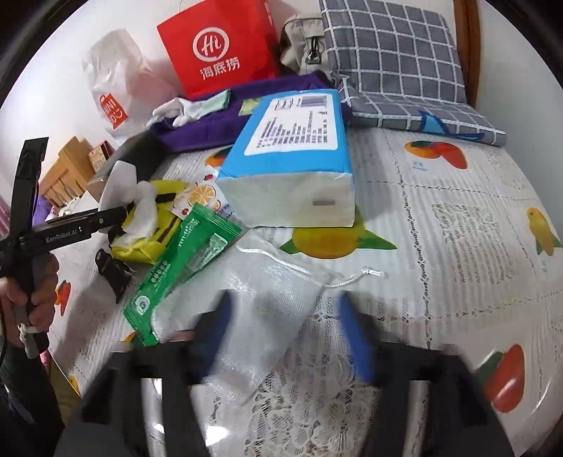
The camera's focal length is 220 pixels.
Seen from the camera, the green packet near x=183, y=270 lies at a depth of 0.15 metres.
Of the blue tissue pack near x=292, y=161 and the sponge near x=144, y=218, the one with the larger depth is the sponge.
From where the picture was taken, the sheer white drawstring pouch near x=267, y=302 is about 0.14 metres away.
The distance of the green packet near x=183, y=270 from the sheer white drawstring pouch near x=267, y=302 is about 0.07 metres.
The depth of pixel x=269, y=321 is 0.13 metres.
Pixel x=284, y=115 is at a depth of 0.17 metres.
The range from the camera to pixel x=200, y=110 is 0.37 metres.
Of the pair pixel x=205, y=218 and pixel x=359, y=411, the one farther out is pixel x=205, y=218.
